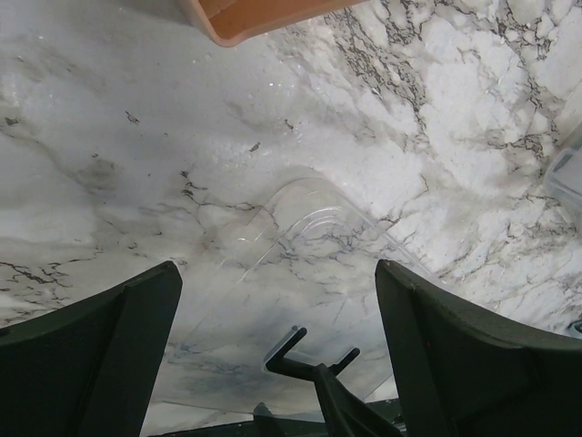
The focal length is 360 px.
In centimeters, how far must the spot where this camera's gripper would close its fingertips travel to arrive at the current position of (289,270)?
8.2

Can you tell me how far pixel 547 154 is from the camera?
0.887 ft

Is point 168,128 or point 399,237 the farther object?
point 399,237

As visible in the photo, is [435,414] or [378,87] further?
[378,87]

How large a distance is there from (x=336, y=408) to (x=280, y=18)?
9.11 inches

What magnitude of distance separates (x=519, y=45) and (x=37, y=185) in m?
0.256

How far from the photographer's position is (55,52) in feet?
0.405

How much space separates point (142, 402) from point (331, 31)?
0.162 meters

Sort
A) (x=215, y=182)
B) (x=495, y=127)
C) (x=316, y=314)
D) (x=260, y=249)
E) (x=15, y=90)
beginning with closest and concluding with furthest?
(x=15, y=90), (x=215, y=182), (x=260, y=249), (x=495, y=127), (x=316, y=314)

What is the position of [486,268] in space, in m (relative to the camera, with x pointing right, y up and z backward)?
(0.179, -0.042, -0.331)

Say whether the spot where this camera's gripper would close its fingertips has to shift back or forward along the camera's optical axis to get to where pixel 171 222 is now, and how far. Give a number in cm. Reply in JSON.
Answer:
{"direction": "forward", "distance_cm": 2.9}

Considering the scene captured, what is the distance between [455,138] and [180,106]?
0.166m

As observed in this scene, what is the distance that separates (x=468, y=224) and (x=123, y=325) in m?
0.261

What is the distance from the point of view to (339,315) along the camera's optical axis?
280 mm

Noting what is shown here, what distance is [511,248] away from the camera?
13.03 inches

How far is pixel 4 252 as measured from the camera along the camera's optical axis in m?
0.154

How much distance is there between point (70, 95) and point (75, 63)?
0.039 feet

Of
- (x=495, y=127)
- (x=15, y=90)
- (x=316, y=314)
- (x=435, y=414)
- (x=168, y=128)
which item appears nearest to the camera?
(x=435, y=414)

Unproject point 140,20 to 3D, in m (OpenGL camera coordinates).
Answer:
(-0.056, 0.073, -0.128)

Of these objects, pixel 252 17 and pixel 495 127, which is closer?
pixel 252 17

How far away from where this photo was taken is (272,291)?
0.235m

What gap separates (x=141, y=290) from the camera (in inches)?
4.38

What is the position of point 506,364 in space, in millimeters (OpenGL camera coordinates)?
(36, -24, -60)

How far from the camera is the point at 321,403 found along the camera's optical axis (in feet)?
0.800

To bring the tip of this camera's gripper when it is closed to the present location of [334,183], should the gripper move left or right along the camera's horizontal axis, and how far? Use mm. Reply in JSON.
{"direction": "right", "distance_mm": 30}

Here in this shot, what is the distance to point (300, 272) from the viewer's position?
9.26 inches

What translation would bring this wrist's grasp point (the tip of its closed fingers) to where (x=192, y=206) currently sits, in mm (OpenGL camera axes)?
(-44, 27, -28)
